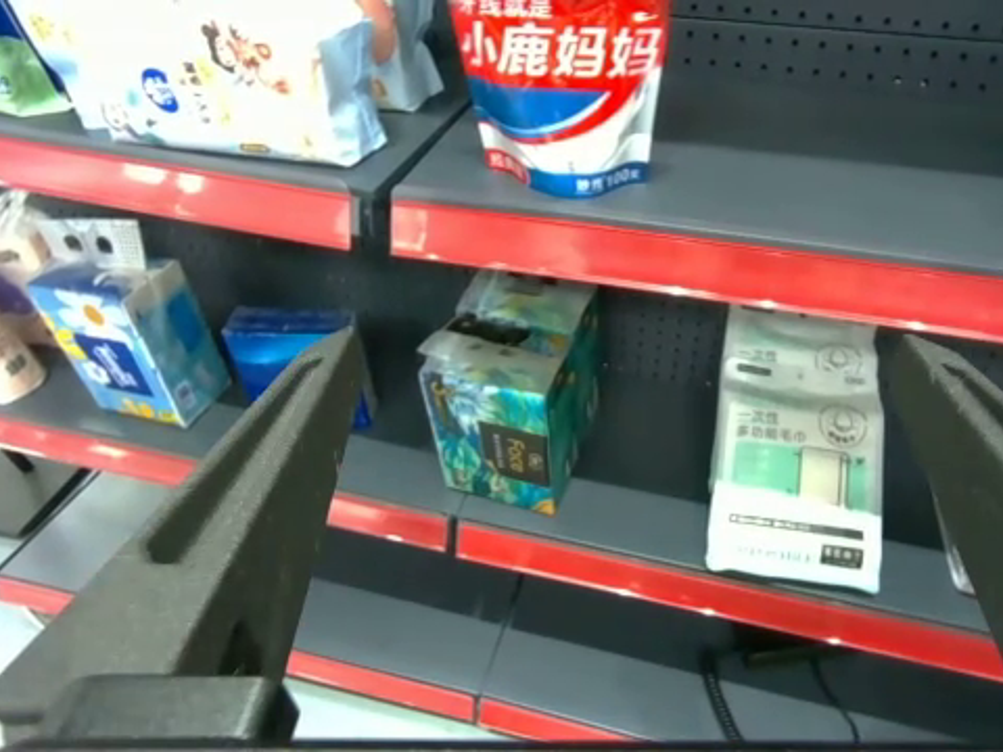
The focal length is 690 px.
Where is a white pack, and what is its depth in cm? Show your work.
Position in the image: (797, 466)
Opposite edges: (714, 441), (883, 457)
Size in the image = √((883 − 714)² + (457 − 441)²) = 170 px
Actual size ≈ 17.6 cm
Depth = focal length × actual size ÷ size in the image = 690 × 17.6 ÷ 170 = 71.4 cm
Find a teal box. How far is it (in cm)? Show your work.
Position in the image: (124, 320)
Opposite edges: (99, 267), (168, 422)
Size in the image = √((168 − 99)² + (422 − 267)²) = 170 px
Actual size ≈ 19.5 cm
Depth = focal length × actual size ÷ size in the image = 690 × 19.5 ÷ 170 = 79.1 cm
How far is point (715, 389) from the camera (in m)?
0.88
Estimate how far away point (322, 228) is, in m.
0.50
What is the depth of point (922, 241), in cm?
44.7
